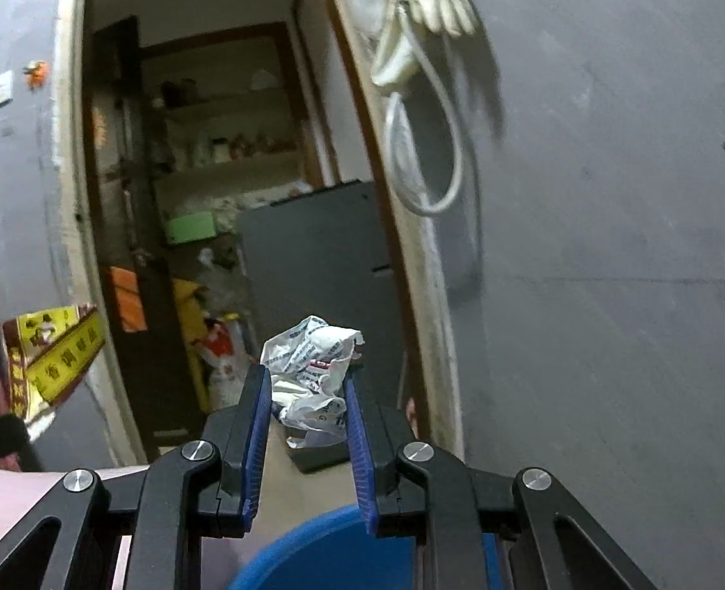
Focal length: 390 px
Q1. How far into the scene is the bucket seen at (304, 571), counting from the camera?
A1. 324 mm

Q2. How far away does the crumpled white wrapper seen at (314, 366) sit from the point where this was shot?
A2. 129 mm

Q3. Please compare pixel (286, 4) and pixel (583, 438) and say which is nearer to the camera.
A3. pixel (583, 438)

Q4. Of pixel (599, 66) and pixel (492, 171), which lies nearer to the camera?
A4. pixel (599, 66)

Q5. What's the z-distance of pixel (407, 345) from the camera?
A5. 960 mm

Q6. distance camera pixel (323, 149)
A6. 1882 mm

